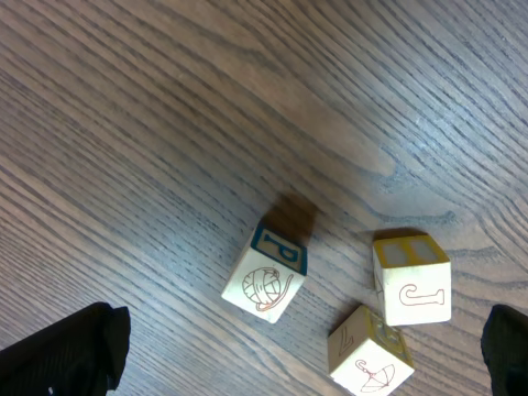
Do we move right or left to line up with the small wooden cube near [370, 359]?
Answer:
right
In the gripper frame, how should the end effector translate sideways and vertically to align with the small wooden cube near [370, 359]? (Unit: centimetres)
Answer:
right by 3.9, then down by 7.4
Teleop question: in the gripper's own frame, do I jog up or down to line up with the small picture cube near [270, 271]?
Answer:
down
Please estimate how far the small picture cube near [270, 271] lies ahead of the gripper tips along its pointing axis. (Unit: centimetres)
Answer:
6.0
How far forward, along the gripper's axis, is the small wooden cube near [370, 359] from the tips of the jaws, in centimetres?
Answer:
5.0
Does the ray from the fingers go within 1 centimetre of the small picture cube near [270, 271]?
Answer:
no
